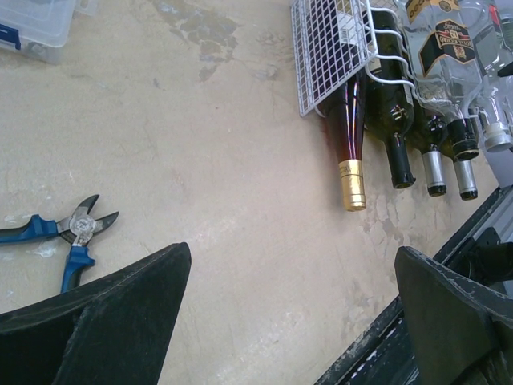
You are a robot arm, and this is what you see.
forward reach from the jaw tips to the rack seen at 325,48 ... 0.37 m.
lateral move to align with the rack seen at 325,48 ... Right 0.03 m.
